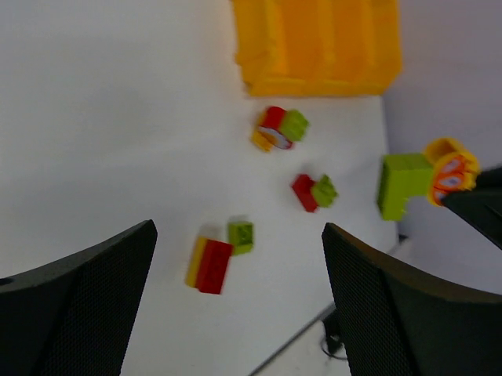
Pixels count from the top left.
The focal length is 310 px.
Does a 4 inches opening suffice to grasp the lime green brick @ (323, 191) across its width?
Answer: yes
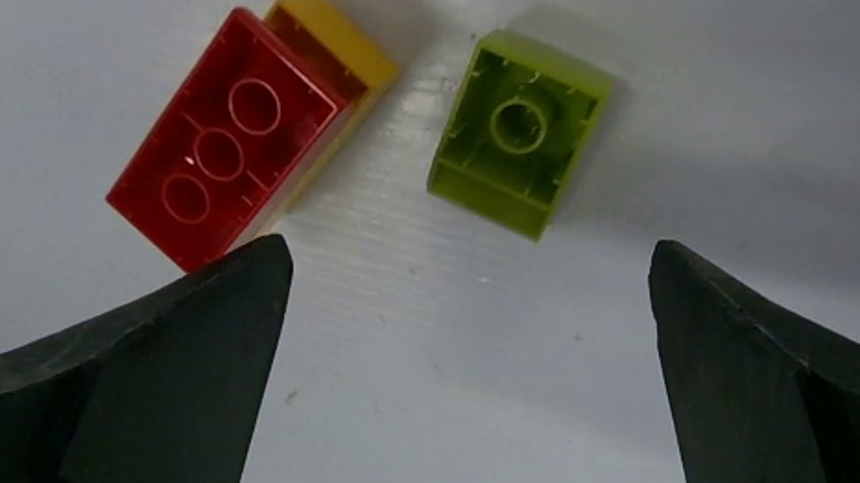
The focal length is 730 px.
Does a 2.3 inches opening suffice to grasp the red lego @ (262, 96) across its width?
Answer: yes
